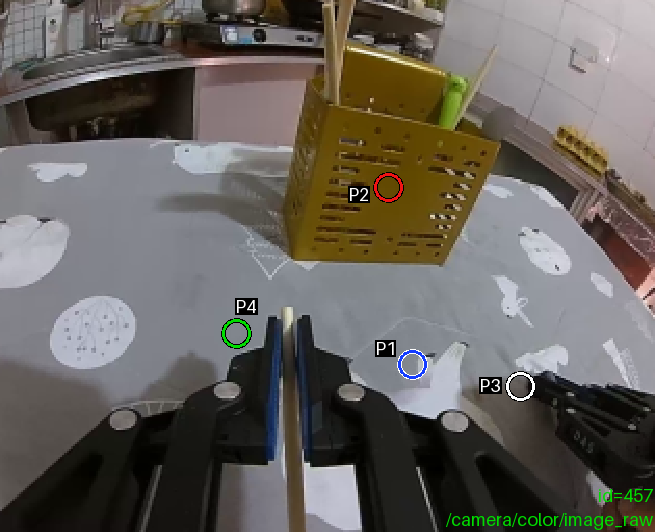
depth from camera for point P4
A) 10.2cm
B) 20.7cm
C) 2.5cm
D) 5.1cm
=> B)
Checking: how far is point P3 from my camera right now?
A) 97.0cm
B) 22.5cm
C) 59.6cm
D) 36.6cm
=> B)
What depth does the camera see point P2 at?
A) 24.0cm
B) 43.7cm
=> A)
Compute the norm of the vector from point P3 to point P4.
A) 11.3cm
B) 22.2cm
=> B)
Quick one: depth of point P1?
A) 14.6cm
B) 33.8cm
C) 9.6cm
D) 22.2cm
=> D)
